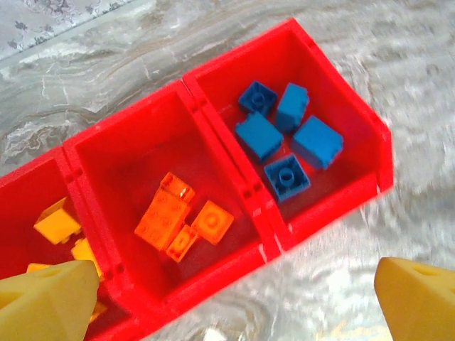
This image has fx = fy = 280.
> In a NumPy image array indexed as img[row, col] with row 0 at the top, is the row index of the blue lego at (316, 142) smaller than that of the orange lego at (212, 223)?
Yes.
> To slide the blue lego at (316, 142) away from the orange lego at (212, 223), which way do I push it, left or right, from the camera's view?
Right.
> If the orange lego at (212, 223) had been mistakenly moved to exactly where the big yellow-orange plastic brick at (57, 223) is, which way would it need to go back in the image, right or left?
Right.
> If the blue lego at (316, 142) were pushed sideways toward the image's middle, would it go right or left?
Left.
> If the arm reached for the image centre instead of the big yellow-orange plastic brick at (57, 223), which way would it need to shift to reach the big yellow-orange plastic brick at (57, 223), right or left?
Left.
